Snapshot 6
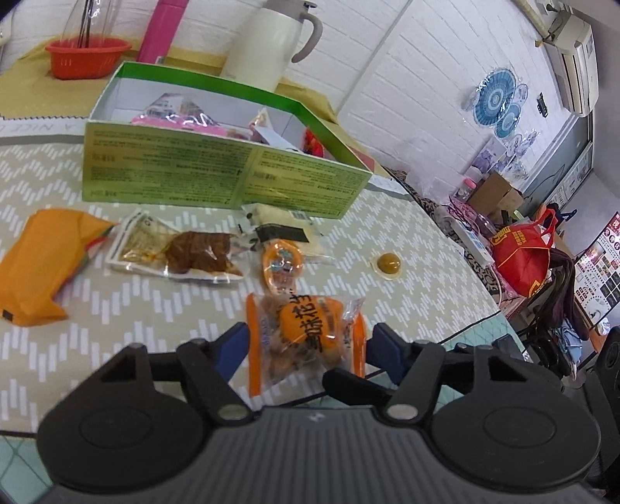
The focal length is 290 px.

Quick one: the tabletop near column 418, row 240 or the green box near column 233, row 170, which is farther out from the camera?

The tabletop, it's more distant.

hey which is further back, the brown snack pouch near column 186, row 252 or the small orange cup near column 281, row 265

The small orange cup is further away.

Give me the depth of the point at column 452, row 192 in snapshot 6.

Depth: 1435mm.

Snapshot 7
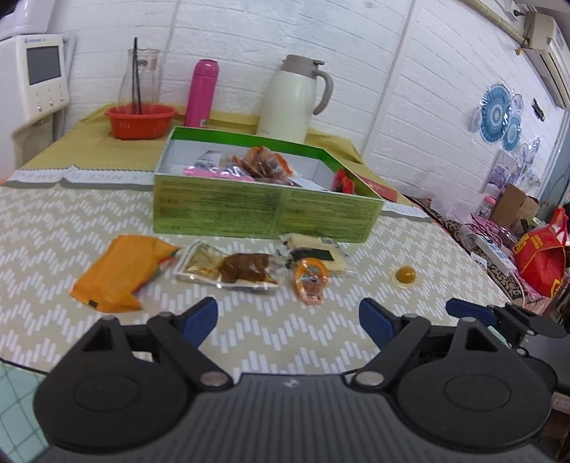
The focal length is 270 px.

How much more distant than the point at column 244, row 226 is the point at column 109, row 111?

by 159mm

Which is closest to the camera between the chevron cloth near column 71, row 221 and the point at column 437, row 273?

It looks like the chevron cloth near column 71, row 221 is nearer.

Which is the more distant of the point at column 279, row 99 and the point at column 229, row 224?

That would be the point at column 279, row 99.

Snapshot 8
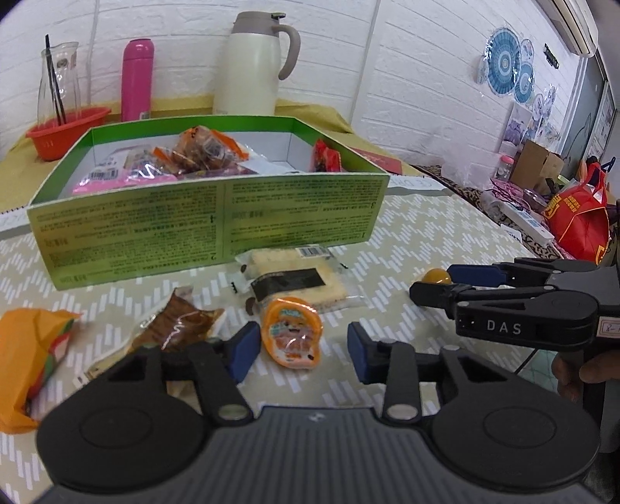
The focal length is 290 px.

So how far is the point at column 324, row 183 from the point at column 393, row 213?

Roughly 163mm in a straight line.

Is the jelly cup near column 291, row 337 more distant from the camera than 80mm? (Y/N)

Y

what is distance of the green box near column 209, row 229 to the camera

Roughly 189mm from the viewpoint.

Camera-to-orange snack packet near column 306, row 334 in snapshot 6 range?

About 151mm from the camera.

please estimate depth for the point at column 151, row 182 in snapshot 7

Estimated at 356mm.

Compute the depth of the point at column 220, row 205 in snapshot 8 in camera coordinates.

Looks like 182mm.

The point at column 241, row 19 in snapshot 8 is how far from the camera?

Estimated at 403mm.

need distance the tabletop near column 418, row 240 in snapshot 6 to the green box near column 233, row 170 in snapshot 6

About 314mm, straight-line.

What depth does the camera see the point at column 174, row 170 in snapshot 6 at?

That's 199mm.

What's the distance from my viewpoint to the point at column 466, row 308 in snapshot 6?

Somewhere near 362mm.

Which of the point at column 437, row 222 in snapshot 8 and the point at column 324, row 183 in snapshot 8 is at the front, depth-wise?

The point at column 324, row 183 in snapshot 8.

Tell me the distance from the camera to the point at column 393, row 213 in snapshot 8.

It's roughly 348mm from the lens.

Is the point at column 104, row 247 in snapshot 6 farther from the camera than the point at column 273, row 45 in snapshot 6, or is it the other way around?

The point at column 273, row 45 in snapshot 6 is the farther one.

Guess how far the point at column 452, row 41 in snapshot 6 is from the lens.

It's about 706mm away.

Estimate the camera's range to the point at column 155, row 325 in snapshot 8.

The point at column 155, row 325 in snapshot 8 sits about 130mm away.

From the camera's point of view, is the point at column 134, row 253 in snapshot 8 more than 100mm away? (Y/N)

Y

